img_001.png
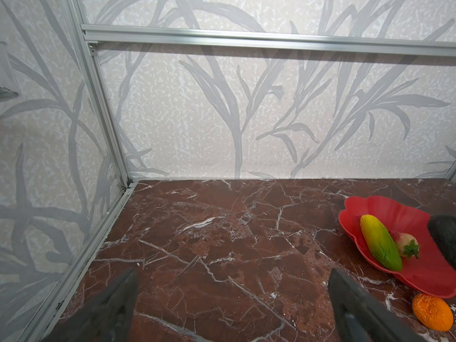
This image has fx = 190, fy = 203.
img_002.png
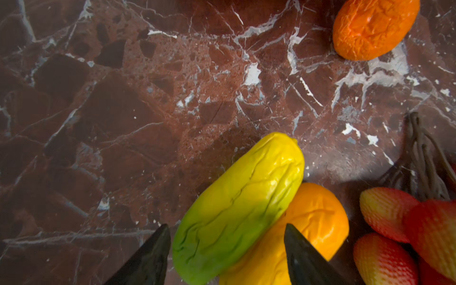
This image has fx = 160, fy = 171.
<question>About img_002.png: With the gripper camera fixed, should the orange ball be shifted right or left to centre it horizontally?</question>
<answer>Left</answer>
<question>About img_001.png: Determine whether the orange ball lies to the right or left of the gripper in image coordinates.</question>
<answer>Right</answer>
